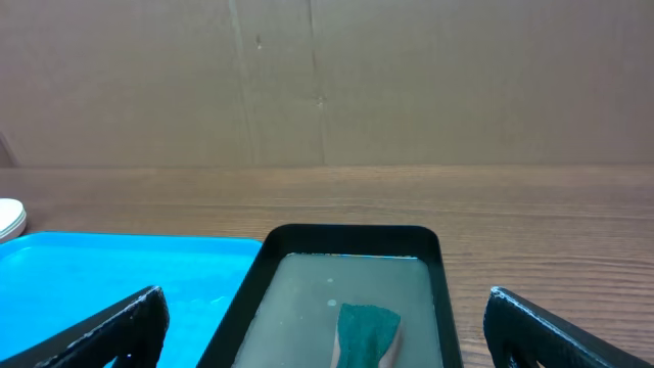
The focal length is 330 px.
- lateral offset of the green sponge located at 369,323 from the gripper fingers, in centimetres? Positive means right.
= 3.9
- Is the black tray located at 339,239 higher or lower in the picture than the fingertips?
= higher
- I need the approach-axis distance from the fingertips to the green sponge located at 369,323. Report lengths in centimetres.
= 14.4
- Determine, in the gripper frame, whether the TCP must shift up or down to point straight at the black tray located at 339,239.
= down
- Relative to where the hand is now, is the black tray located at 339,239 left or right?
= right
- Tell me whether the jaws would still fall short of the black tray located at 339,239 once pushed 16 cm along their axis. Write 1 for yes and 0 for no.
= 1
